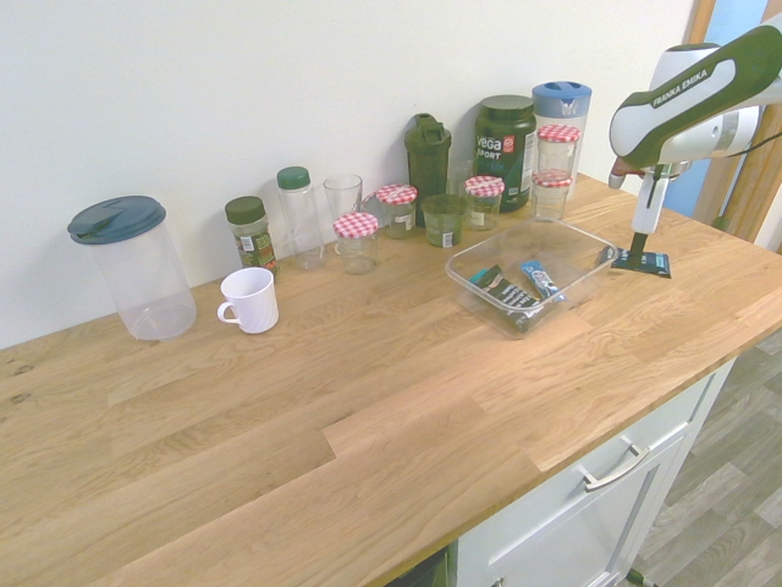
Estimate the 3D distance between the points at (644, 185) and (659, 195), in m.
0.027
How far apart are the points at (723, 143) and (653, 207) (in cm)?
13.0
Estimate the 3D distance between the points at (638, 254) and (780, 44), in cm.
43.0
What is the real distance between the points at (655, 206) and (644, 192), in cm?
2.6
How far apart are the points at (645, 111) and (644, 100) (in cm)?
1.5
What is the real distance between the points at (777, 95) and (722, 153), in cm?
18.2
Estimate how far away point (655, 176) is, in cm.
71.1
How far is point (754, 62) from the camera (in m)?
0.452
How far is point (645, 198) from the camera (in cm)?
72.6
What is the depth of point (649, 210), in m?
0.731
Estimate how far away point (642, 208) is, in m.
0.735
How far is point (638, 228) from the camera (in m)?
0.752
